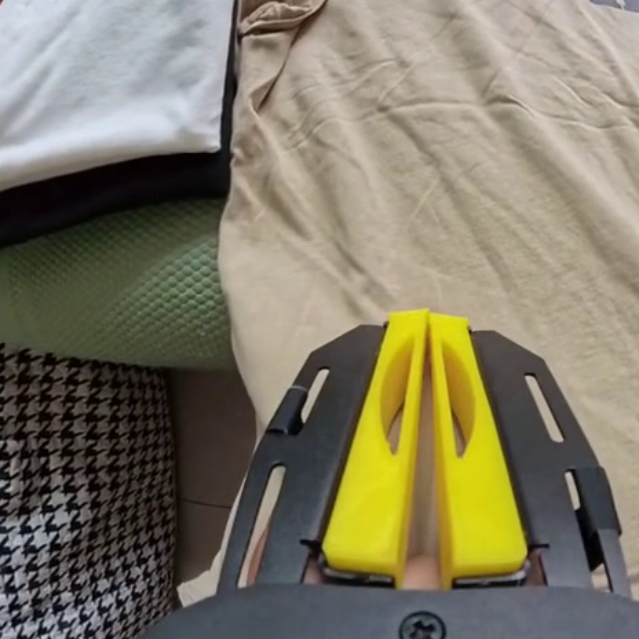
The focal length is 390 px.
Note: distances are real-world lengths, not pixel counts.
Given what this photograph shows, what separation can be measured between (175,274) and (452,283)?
187 mm

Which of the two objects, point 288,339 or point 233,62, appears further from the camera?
point 233,62

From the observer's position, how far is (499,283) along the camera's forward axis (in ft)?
0.627

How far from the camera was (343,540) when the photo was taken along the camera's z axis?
0.211 feet

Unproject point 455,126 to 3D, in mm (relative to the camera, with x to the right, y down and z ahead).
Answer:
(79, -125, 218)

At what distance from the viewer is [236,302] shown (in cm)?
21.8

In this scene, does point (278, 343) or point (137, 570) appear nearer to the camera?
point (278, 343)

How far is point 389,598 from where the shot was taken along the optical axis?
4.8cm

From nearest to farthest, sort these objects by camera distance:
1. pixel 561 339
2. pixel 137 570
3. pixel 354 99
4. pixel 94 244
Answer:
1. pixel 561 339
2. pixel 354 99
3. pixel 94 244
4. pixel 137 570

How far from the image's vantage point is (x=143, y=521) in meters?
0.621

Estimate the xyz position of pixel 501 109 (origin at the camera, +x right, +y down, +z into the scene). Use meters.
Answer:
(0.109, -0.139, 0.209)

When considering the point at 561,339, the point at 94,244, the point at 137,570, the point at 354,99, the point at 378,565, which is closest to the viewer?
the point at 378,565

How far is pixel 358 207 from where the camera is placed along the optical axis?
21.9 cm

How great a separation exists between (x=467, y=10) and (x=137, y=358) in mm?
382

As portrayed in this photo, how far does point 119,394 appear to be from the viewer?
58.5 centimetres

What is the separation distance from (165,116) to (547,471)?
0.280m

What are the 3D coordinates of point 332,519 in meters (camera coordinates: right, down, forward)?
(0.001, 0.038, 0.068)

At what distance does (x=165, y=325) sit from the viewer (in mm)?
283

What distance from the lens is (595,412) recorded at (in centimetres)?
16.1

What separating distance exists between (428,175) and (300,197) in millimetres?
77

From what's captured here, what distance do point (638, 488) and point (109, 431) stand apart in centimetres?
65.7

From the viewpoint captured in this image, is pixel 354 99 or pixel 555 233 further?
pixel 354 99

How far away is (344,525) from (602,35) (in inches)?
14.76
